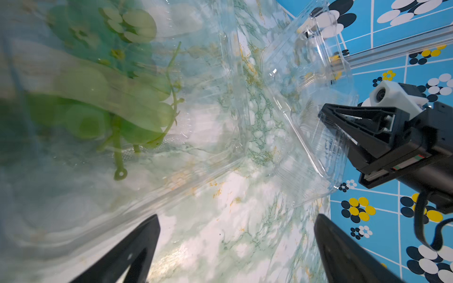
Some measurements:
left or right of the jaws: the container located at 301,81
Right, no doubt.
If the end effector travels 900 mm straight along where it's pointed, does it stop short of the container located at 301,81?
Nope
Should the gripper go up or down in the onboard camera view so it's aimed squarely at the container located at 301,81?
Shift up, then it points at the container located at 301,81.
